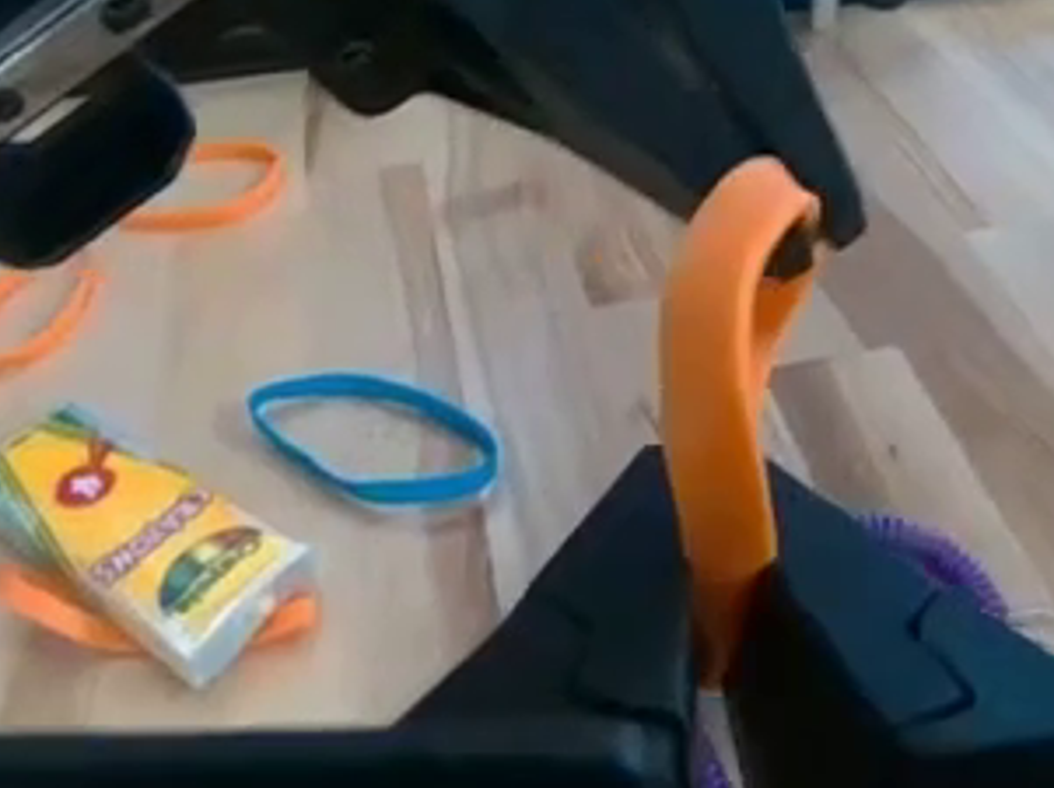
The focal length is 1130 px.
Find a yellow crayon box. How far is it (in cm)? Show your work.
Position in the image: (180, 565)
Edges: (86, 598), (184, 471)
Apparent size = sqrt((184 - 86)^2 + (598 - 471)^2) = 160 px
Real size ≈ 3.8 cm
Distance from the camera = focal length * real size / apparent size = 1130 * 3.8 / 160 = 26.8 cm
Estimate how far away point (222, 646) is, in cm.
25.9
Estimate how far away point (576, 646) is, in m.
0.066
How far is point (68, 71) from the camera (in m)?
0.145
